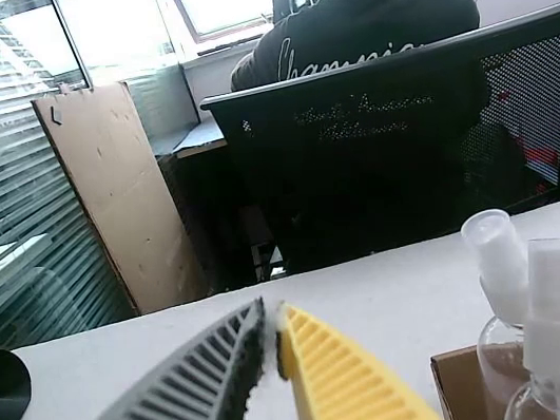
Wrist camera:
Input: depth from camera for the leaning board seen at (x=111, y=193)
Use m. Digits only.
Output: 1.116
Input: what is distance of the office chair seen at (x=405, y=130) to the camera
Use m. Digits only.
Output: 0.558
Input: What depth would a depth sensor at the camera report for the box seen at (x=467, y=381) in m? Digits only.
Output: 0.253
